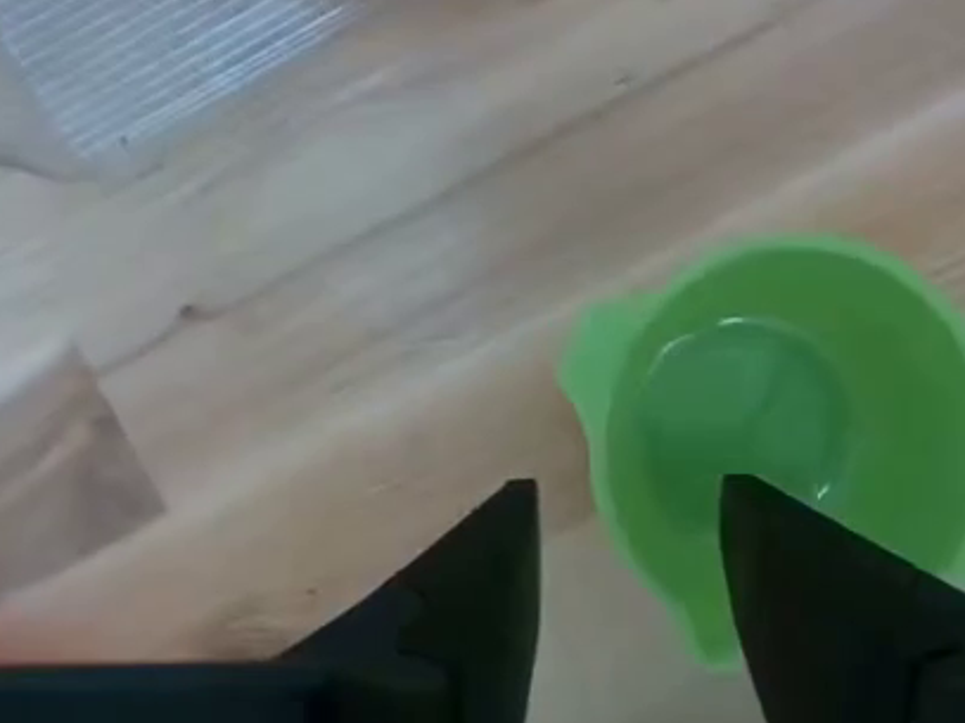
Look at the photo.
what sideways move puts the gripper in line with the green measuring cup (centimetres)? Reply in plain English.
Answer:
Just about 4.1 cm right.
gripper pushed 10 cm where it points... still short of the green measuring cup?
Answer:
No.
